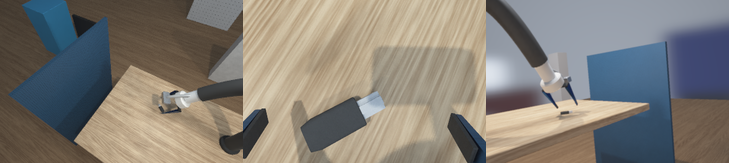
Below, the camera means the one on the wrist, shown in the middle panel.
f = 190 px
(1) Please state the horizontal and vertical adjustment that aligns the gripper's axis with the plug. I need it in cm.
Solution: 1.1 centimeters left; 1.4 centimeters down
(2) how much further does the gripper need to advance to be level with the plug
I need it in cm.
Solution: 1.2 centimeters
